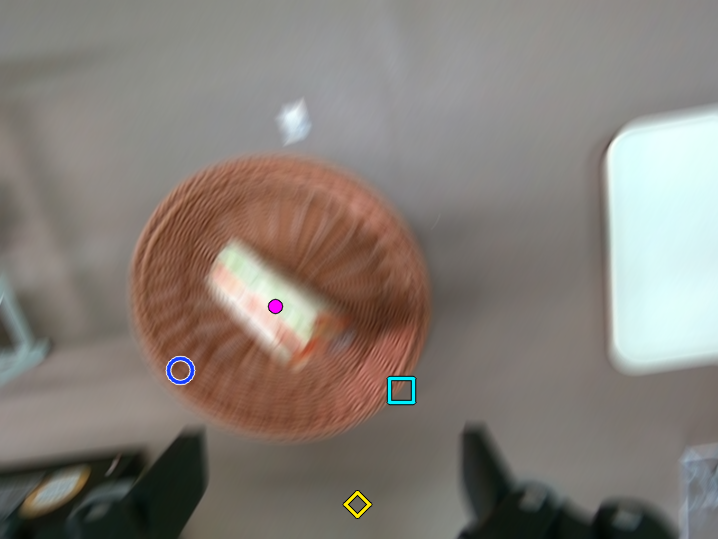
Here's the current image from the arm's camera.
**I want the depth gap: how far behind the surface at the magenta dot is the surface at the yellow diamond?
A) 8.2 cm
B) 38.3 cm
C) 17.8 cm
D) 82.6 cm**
C) 17.8 cm

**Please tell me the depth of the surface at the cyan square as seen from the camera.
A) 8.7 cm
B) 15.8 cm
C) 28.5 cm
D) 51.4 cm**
D) 51.4 cm

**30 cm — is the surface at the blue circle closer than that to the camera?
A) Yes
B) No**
B) No

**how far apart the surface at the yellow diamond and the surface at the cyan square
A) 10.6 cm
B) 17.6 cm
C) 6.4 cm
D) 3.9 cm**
B) 17.6 cm

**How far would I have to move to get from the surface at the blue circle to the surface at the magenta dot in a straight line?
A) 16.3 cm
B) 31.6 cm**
A) 16.3 cm

